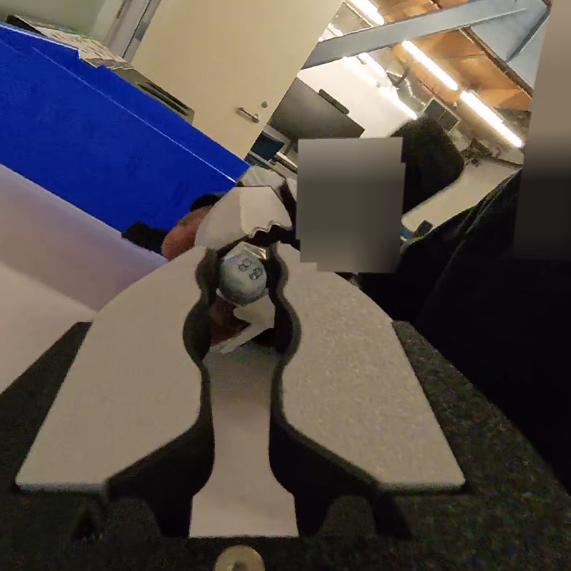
Looking at this photo, would you say pixel [119, 108] is nearer to the camera than pixel [517, 481]? Yes or no? -> no
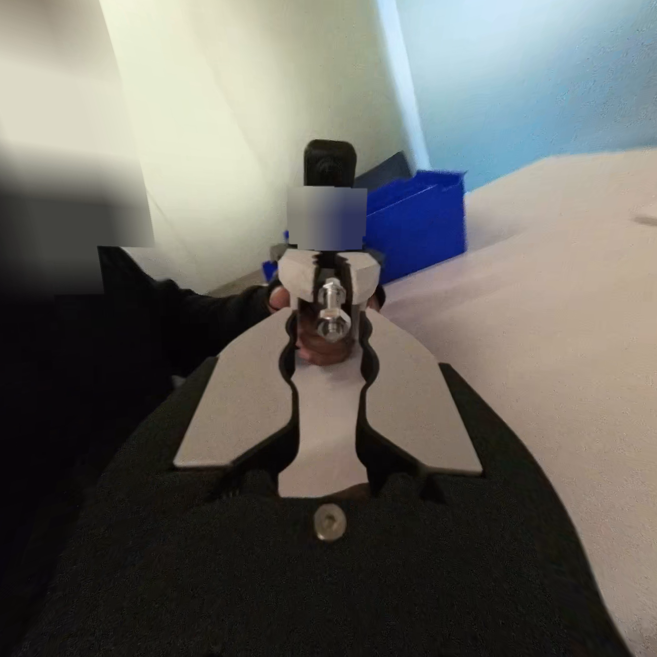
Looking at this photo, would you say pixel [357, 101] is nearer to the camera than pixel [569, 427]? Yes or no? -> no
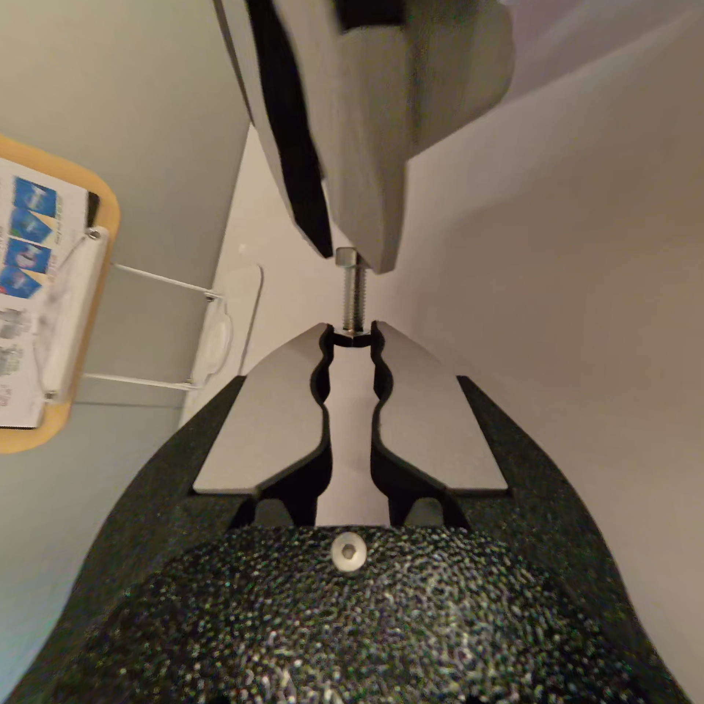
Looking at this photo, would you say pixel [657, 313] is nearer to the camera than pixel [609, 59]? Yes or no? -> yes
